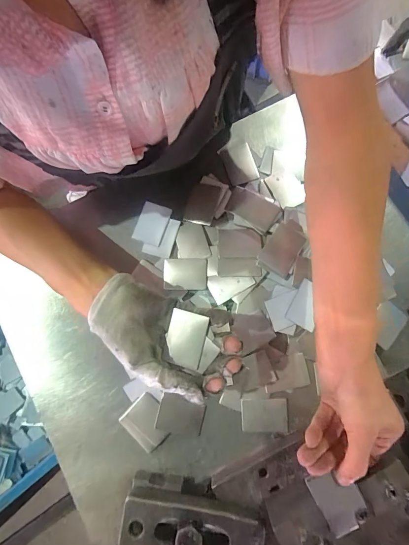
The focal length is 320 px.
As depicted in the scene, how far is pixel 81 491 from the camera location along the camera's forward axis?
336mm

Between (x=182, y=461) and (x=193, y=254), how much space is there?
223mm

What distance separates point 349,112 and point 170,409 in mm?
318

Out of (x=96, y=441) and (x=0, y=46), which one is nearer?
(x=0, y=46)

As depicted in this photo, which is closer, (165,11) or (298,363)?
(165,11)

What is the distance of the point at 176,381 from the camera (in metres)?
0.259

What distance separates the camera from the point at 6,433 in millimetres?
578

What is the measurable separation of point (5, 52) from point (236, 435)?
14.38 inches

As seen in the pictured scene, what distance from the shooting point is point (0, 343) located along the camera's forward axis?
2.002ft

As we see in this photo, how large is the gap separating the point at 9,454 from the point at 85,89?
61.3 cm

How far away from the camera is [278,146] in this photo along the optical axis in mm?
399

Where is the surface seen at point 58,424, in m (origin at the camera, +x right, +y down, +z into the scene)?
(-0.159, 0.165, 0.352)

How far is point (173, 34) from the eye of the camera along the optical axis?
0.659 ft

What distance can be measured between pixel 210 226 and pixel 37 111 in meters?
0.211

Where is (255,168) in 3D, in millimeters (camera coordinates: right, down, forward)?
(62, -125, 386)

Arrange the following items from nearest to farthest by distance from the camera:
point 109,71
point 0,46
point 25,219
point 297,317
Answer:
1. point 0,46
2. point 109,71
3. point 25,219
4. point 297,317

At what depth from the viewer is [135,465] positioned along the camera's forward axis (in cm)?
34.3

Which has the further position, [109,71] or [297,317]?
[297,317]

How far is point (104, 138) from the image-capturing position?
233 mm

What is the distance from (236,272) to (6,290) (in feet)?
0.870

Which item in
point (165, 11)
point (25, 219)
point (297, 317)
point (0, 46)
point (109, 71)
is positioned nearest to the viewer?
point (0, 46)

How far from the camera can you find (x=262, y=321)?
34.2cm

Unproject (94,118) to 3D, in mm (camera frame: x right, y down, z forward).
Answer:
(-78, -109, 229)
